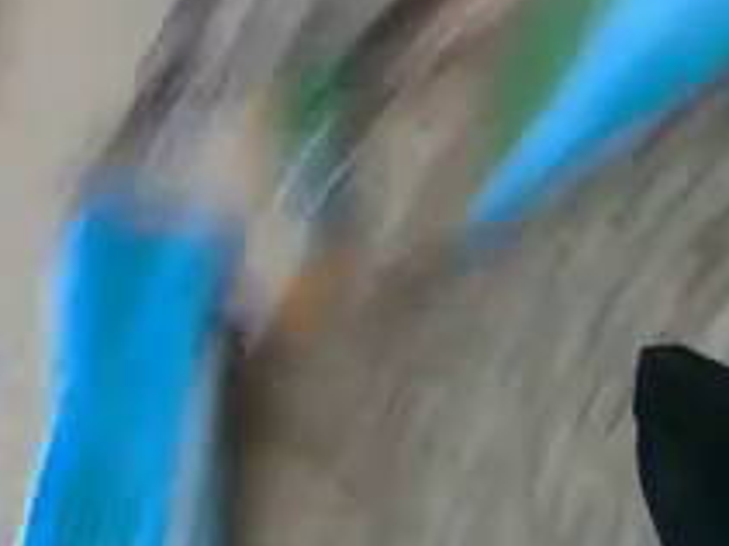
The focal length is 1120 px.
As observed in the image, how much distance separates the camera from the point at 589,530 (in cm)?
16.6

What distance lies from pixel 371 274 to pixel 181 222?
0.112ft

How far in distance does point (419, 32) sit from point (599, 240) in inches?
1.75

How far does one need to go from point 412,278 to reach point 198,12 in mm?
69

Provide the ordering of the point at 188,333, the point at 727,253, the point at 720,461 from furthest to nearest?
the point at 188,333 → the point at 727,253 → the point at 720,461

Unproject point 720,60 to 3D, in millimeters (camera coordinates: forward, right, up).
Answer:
(159, 48, 29)

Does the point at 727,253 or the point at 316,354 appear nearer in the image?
the point at 727,253

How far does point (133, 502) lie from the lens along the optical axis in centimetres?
18.2

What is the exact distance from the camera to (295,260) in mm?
191

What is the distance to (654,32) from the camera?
16.3 cm

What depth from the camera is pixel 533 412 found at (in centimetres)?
17.0

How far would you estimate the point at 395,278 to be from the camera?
0.182m

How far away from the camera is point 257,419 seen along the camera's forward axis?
19.4cm

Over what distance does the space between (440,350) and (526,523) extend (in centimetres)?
2.8

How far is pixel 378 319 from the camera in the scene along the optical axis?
0.184m

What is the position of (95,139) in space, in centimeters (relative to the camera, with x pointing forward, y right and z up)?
(22.2, -5.5, 2.7)

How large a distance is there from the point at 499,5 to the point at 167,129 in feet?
0.229

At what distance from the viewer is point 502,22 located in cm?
17.5

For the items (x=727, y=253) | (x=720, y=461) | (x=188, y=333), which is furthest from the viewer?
(x=188, y=333)

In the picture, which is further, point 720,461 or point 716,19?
point 716,19

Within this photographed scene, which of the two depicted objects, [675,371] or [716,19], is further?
[716,19]

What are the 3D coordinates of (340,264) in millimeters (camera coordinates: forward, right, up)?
(187, -5, 2)
